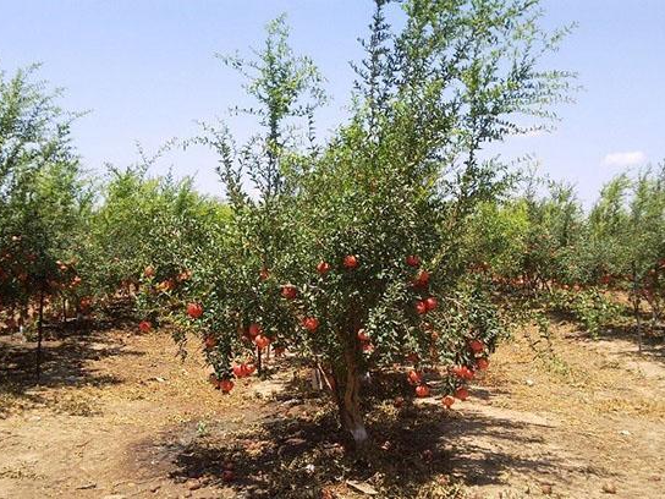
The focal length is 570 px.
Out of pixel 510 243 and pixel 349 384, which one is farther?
pixel 510 243

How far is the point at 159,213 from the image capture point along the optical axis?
7.33 meters

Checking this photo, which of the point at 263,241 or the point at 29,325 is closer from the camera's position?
the point at 263,241

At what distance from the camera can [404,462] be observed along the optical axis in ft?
23.7

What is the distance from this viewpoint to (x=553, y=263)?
1958 centimetres

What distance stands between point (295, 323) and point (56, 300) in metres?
11.2

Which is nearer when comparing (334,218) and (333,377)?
(334,218)

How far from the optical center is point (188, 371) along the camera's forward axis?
44.2 ft

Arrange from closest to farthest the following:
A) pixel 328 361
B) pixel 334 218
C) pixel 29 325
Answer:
pixel 334 218, pixel 328 361, pixel 29 325

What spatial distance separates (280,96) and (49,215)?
21.6 ft

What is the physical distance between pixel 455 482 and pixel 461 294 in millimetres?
2234

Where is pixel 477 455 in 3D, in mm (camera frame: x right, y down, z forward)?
(1917, 2726, 7555)

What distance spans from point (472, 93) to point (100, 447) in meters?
7.12

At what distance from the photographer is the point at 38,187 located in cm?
1144

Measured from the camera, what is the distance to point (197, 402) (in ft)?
35.5

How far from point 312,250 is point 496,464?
378cm

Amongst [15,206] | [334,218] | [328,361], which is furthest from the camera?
[15,206]

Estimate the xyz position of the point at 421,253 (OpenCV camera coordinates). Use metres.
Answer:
(0.98, 0.05, 6.29)

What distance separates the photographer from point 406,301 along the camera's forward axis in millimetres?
5749

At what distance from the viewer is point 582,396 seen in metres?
11.4

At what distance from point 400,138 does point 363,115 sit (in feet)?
2.47

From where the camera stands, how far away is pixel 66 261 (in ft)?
43.5

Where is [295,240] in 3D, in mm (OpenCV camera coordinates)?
(-407, -100, 6217)
